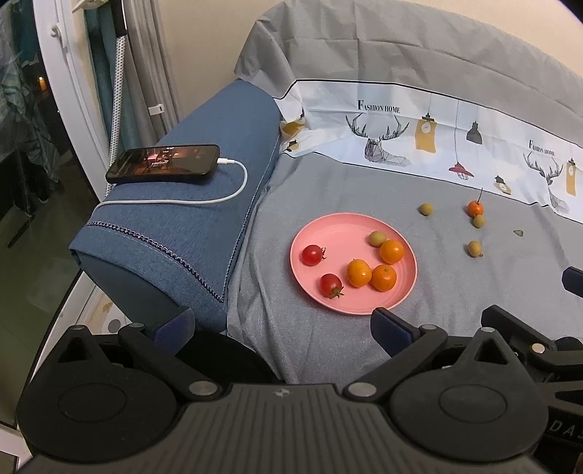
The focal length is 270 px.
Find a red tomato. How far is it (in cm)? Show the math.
Pixel: (331, 285)
Edges: (329, 273), (333, 298)
Size in the image = sqrt((333 - 329)^2 + (298 - 273)^2) = 25 px
Real size ≈ 3.5 cm
Depth = focal length * real size / size in the image = 270 * 3.5 / 25 = 37.8 cm
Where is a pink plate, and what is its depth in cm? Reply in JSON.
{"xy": [343, 232], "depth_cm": 45.5}
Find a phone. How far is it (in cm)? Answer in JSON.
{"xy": [185, 163], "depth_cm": 33.0}
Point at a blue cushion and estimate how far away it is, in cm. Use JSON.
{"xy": [183, 249], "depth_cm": 27.9}
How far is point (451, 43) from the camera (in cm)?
48.7
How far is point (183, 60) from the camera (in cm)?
81.5
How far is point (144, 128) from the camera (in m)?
0.743
